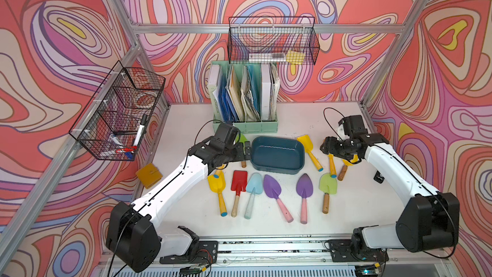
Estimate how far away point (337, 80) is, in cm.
115.8
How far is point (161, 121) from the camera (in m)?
1.211
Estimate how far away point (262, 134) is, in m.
1.083
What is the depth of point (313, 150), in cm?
102.2
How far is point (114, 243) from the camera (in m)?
0.428
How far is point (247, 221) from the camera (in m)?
0.816
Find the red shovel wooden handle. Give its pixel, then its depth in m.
(238, 178), 0.928 m
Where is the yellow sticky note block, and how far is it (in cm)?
(149, 175), 94.0 cm
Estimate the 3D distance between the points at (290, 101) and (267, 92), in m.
0.321
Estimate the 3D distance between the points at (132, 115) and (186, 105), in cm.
34.5
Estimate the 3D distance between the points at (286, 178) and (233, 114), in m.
0.396
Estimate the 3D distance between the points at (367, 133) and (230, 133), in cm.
41.0
